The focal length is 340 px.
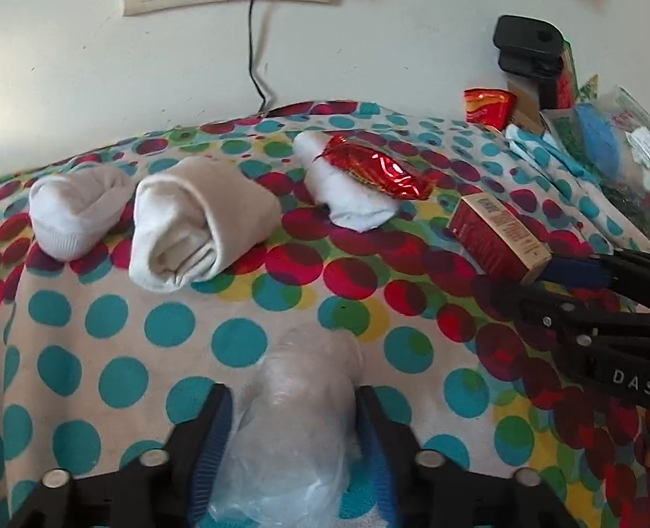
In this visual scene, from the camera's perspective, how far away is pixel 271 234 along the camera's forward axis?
0.19 metres

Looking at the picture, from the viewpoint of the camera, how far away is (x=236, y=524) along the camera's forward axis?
0.09m

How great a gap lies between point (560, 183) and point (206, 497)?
0.38 metres

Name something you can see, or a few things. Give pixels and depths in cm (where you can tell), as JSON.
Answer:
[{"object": "crumpled clear plastic bag", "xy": [292, 412]}, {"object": "red foil packet", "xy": [376, 167], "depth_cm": 17.6}, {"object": "small carton", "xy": [498, 239], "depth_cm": 17.7}, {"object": "dotted cloth", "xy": [120, 340], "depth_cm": 13.4}]

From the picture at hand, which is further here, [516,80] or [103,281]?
[516,80]

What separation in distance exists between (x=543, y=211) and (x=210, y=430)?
0.30m

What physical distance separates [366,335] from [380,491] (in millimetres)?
87

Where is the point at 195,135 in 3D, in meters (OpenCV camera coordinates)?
(-0.108, -0.114, 0.265)

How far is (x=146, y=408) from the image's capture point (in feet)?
0.38

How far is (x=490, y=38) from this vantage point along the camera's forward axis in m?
0.30

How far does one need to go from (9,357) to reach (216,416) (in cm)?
11.3

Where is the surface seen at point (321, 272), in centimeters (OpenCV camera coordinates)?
(-0.2, 0.4, 17.7)

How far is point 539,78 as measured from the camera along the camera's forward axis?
28.9 cm

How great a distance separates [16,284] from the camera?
143 millimetres

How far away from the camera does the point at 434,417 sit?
13.0 centimetres

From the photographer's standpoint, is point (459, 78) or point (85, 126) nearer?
point (85, 126)

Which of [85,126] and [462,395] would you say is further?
[85,126]

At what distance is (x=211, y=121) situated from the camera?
11.38 inches
